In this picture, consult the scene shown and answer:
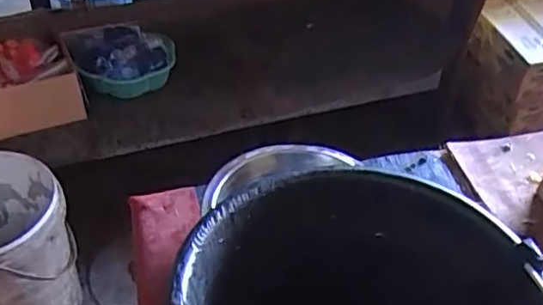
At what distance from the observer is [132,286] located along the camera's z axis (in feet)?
5.035

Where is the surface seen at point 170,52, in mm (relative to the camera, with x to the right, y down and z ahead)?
(-260, -255, 1575)

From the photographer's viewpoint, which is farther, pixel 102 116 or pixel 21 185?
pixel 102 116

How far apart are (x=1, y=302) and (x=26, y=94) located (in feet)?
1.616

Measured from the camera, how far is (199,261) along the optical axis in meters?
0.460

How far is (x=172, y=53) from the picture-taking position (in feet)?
5.174

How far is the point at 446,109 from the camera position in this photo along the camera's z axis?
1.768 meters

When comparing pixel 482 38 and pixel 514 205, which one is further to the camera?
pixel 482 38

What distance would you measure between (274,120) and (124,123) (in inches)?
16.22

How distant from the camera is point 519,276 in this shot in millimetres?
483

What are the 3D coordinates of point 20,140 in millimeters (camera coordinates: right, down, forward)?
(-569, -26, 1373)

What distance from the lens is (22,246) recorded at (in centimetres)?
114.5

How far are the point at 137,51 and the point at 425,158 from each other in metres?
0.907

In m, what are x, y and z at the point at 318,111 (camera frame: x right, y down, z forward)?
(0.127, -0.111, 1.656)

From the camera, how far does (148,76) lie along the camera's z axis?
4.904 ft

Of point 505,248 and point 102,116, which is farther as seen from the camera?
point 102,116

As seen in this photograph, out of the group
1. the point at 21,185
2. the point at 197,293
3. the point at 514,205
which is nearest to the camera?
the point at 197,293

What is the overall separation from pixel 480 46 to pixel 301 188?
56.10 inches

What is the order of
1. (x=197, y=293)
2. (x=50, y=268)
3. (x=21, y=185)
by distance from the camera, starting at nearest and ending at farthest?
1. (x=197, y=293)
2. (x=50, y=268)
3. (x=21, y=185)

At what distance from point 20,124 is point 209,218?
44.09 inches

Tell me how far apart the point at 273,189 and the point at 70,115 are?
1035mm

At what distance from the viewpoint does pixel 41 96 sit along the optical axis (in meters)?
1.428

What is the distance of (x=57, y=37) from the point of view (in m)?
1.509
